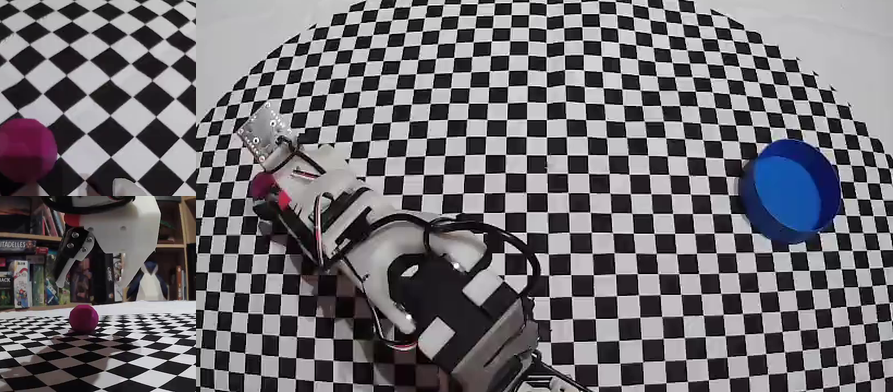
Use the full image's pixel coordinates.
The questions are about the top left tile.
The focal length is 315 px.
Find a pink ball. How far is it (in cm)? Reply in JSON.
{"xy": [24, 149], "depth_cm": 14.4}
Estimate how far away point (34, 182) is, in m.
0.17
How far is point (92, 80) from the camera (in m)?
0.20
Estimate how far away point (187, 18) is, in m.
0.24
